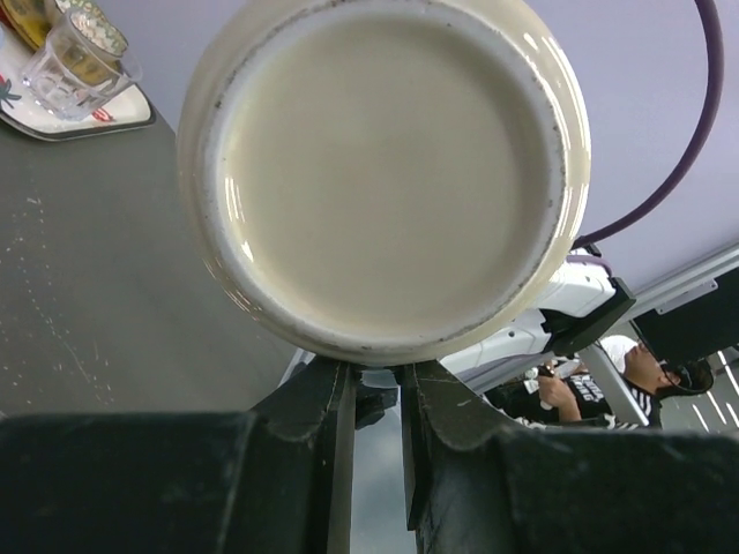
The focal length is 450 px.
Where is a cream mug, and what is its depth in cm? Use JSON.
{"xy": [383, 155], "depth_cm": 9.5}
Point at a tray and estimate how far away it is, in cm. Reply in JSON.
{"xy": [127, 112], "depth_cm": 60.3}
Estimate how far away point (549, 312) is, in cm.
52.7
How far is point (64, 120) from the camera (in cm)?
48.8
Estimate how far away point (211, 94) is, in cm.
8.9
